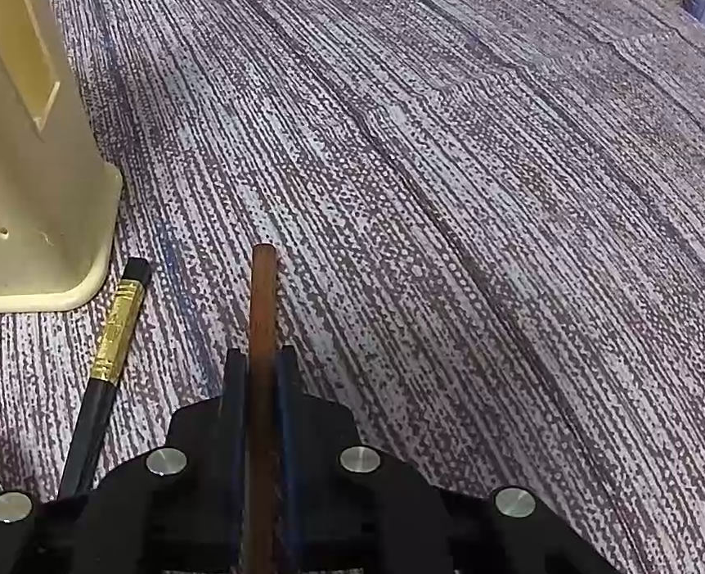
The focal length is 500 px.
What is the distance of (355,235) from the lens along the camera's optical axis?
0.156 m

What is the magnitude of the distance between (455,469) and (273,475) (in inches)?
1.76

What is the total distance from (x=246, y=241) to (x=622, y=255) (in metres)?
0.126

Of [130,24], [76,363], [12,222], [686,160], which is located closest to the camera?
[12,222]

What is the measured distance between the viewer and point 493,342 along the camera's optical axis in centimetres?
13.7

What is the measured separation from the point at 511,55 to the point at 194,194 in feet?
0.522

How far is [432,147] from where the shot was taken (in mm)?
176

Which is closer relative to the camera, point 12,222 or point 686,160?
point 12,222

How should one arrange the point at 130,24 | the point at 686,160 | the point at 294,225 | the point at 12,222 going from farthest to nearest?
the point at 130,24
the point at 686,160
the point at 294,225
the point at 12,222

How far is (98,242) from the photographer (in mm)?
142

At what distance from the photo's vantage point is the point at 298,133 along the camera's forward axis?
0.177 metres

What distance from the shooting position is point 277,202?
16.1cm

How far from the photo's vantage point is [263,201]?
0.529ft

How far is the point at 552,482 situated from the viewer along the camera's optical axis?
0.116 m

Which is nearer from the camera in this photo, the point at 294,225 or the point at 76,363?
the point at 76,363

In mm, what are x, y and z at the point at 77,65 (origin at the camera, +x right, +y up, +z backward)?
(-134, 110, -205)

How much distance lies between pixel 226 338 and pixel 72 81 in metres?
0.090

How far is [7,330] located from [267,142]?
11.2 cm

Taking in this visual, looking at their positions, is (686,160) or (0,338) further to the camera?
(686,160)

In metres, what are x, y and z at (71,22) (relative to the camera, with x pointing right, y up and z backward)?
(-0.160, 0.155, -0.232)

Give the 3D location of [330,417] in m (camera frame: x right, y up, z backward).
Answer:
(-0.004, -0.026, -0.098)

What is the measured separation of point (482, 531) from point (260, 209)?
0.119m

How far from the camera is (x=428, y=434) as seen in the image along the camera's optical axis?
12.3 cm
